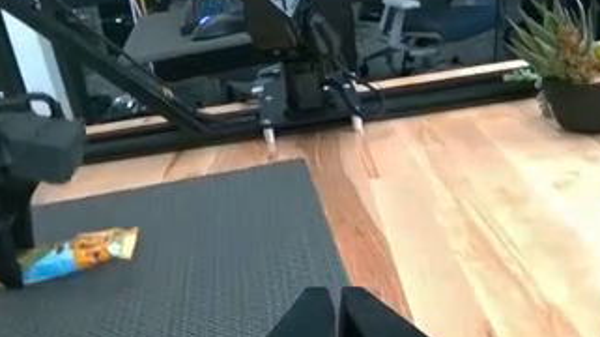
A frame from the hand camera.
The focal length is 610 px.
Tell me the distance between the camera and the point at (412,98). No need to be exact. Spell it out.
seventy-nine centimetres
Tell me the distance between the camera and the point at (10,302). No need to be exact. Spell it out.
forty-six centimetres
Tell me the distance between the camera and the point at (193,81). No need to be exact. Spell it out.
one hundred thirteen centimetres
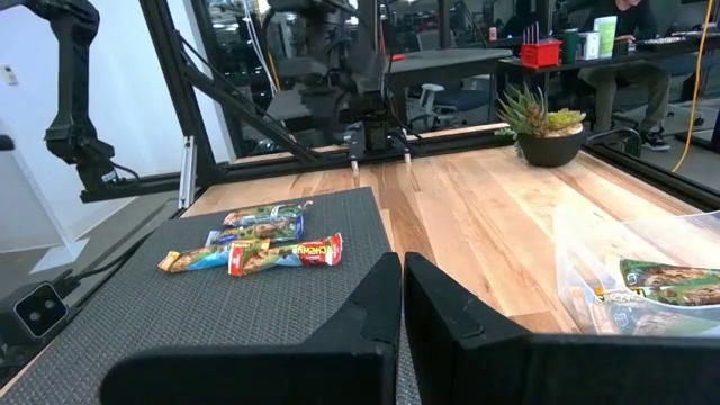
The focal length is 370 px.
Tell me the distance between the camera and the point at (110,172). No need to be exact. Spell it out.
eighty centimetres
Tell me the distance between the camera and the point at (33,242). No need to be exact. Spell it out.
two hundred eighty-five centimetres
Tell me the distance between the camera and the point at (610,70). No need to be exact. Spell it out.
two hundred sixty-five centimetres
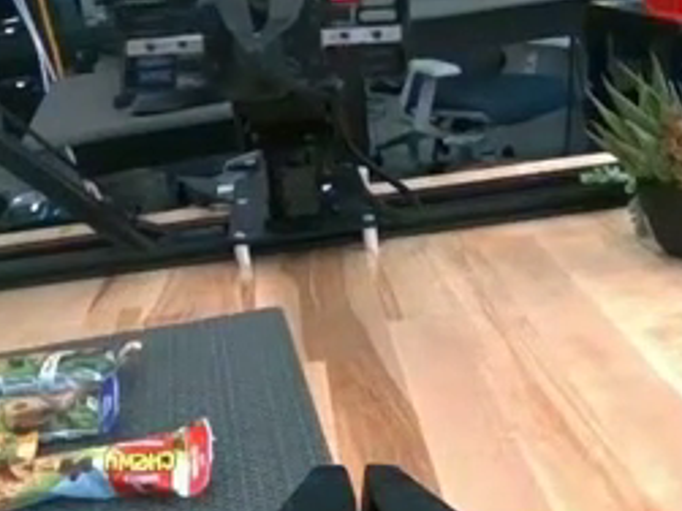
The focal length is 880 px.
Tell me the distance between the camera and the point at (552,99). No need to be exact. Spell it out.
three hundred twenty-four centimetres
Tell me the distance between the camera and the point at (360,77). No need to be exact. Spell it out.
fifty-eight centimetres
Tell me the distance between the camera and the point at (74,493). No need to be exact. Spell it out.
forty centimetres
